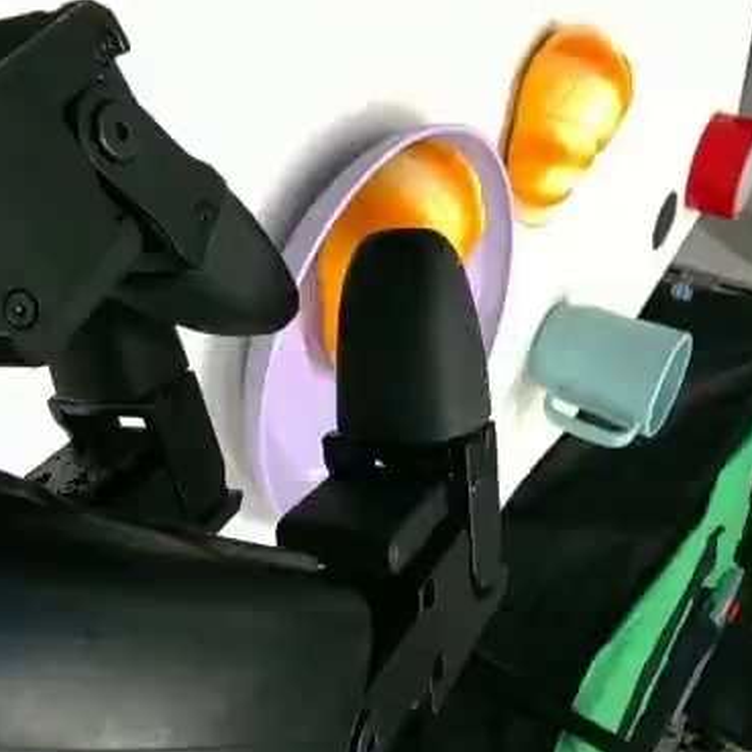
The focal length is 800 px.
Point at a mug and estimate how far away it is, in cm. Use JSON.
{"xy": [612, 369], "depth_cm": 55.9}
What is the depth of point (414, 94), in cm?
34.9
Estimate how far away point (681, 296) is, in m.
1.19
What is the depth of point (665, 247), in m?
0.79
